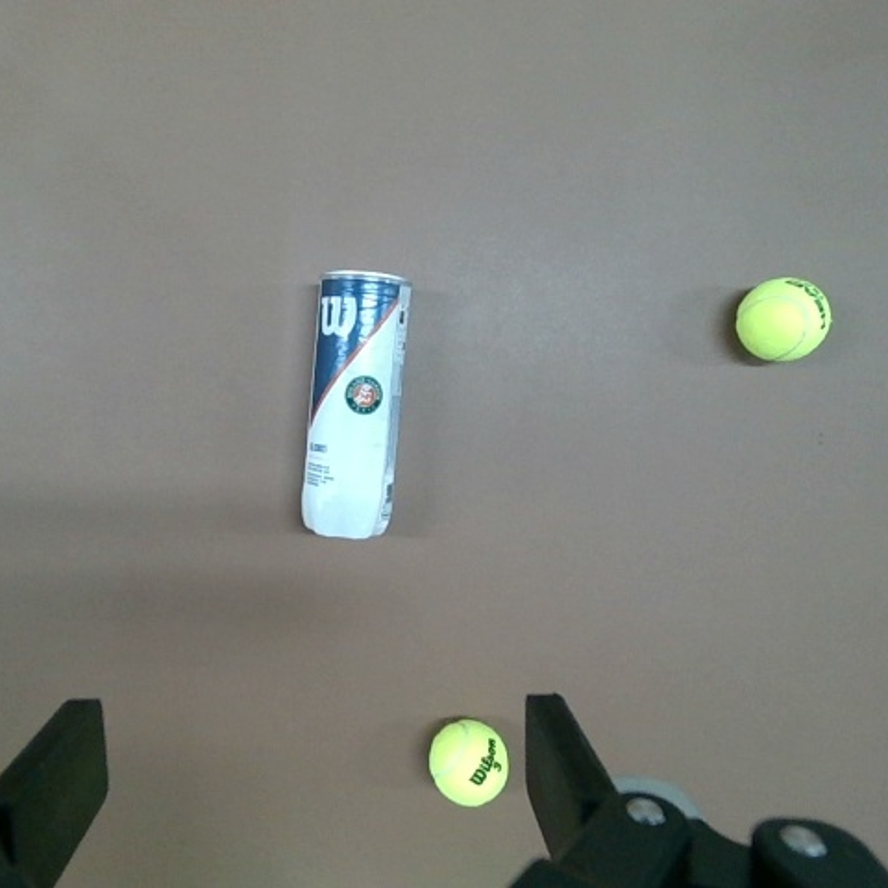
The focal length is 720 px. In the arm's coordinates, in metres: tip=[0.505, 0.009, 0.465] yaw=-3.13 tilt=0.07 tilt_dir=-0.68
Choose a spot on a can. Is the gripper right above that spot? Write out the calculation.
Can: at (348, 485)
Where the gripper would land: (374, 486)
Offset right in the image ~ -0.020 m
Offset up in the image ~ 0.001 m
Image right, in the arm's axes = (cos(yaw), sin(yaw)) = (cos(-3.13), sin(-3.13)) = (-1.000, -0.012)
Image up, in the arm's axes = (-sin(yaw), cos(yaw)) = (0.012, -1.000)
Move = offset right * image right + offset up * image up = -0.020 * (-1.000, -0.012) + 0.001 * (0.012, -1.000) = (0.020, -0.001) m
Goal = tip + move = (0.505, 0.009) + (0.020, -0.001) = (0.525, 0.008) m
Distance to move = sqrt(0.020**2 + (-0.001)**2) = 0.02002 m
Lined up (within 0.02 m)? 0.02002 >= 0.02, so no
